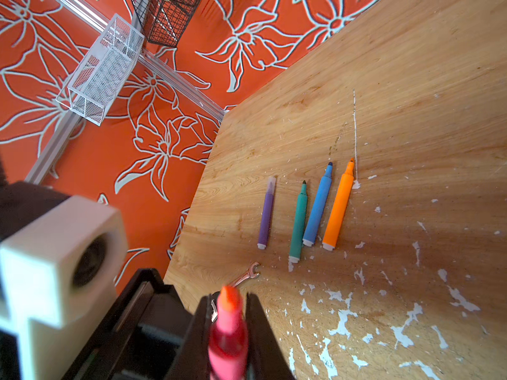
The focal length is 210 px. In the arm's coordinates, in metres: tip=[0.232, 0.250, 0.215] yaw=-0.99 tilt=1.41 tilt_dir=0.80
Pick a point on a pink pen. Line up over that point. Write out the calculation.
Pink pen: pixel (228, 332)
Going straight down, the gripper lands at: (227, 305)
Gap right in the picture ≈ 0.018 m
Gap up in the picture ≈ -0.016 m
Picture right, in the arm's axes = (cos(yaw), sin(yaw)) = (cos(-0.99), sin(-0.99)) = (0.549, -0.836)
Picture up, in the arm's axes = (-sin(yaw), cos(yaw)) = (0.836, 0.549)
Move = gap right × picture right + gap up × picture up = 0.018 × (0.549, -0.836) + (-0.016) × (0.836, 0.549) = (-0.003, -0.024) m
Goal = tip + move = (0.232, 0.250) + (-0.003, -0.024) = (0.229, 0.226) m
Distance to move = √((-0.003)² + (-0.024)²) = 0.024 m
Lined up to begin with (within 0.02 m)? 0.024 ≥ 0.02, so no
